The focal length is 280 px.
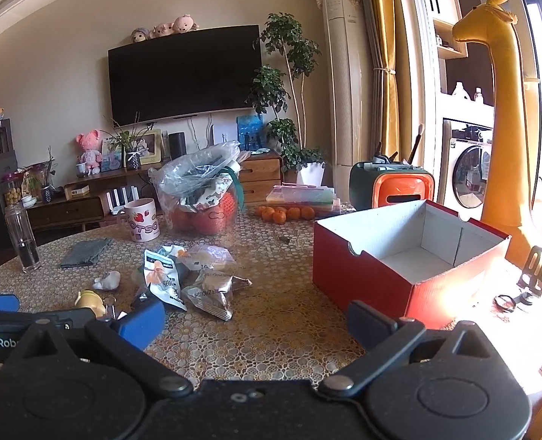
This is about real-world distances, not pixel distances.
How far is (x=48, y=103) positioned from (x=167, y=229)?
2297 mm

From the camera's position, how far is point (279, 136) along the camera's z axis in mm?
2004

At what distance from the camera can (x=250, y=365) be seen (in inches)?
11.85

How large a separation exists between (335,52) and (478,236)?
1.729 meters

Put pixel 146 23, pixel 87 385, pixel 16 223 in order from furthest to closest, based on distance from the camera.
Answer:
pixel 146 23 > pixel 16 223 > pixel 87 385

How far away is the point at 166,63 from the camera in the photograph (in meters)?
1.795

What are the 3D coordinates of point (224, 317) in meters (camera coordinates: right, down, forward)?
(-0.066, 0.139, 0.379)

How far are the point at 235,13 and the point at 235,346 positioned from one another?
2.282 m

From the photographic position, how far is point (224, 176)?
25.84 inches

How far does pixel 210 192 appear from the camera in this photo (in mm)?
647

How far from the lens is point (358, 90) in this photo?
66.45 inches

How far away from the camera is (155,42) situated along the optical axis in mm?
1722

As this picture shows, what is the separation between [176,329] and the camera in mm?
364

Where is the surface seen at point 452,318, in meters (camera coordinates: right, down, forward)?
(0.265, 0.137, 0.327)

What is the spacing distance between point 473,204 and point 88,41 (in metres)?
3.434

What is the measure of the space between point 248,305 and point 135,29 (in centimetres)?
237.3

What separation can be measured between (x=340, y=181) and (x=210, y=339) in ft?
5.928

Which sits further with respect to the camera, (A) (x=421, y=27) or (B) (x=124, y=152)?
(B) (x=124, y=152)

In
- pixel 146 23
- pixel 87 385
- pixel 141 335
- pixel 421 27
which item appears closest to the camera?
pixel 87 385

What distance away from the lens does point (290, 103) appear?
1.943 meters

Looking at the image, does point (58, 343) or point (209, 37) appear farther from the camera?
point (209, 37)

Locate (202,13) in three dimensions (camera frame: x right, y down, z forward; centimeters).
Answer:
(-50.8, -164.1, 172.3)

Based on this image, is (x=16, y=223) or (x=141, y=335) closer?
(x=141, y=335)
